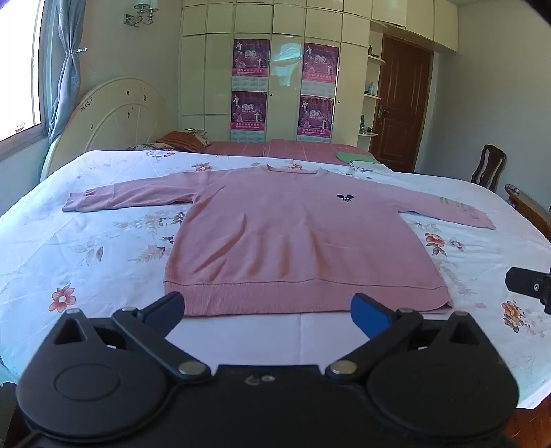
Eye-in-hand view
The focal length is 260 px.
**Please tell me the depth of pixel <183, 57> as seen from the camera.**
219.6 cm.

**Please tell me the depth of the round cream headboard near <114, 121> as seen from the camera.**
129.7 cm.

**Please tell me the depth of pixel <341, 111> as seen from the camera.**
258.8 cm.

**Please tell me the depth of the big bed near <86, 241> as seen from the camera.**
40.7 cm.

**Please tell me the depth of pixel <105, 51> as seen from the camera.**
103.8 cm.

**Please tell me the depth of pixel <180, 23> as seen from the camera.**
195.6 cm.

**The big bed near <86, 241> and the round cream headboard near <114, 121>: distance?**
131.4 cm.

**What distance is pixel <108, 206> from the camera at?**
52.2 cm.

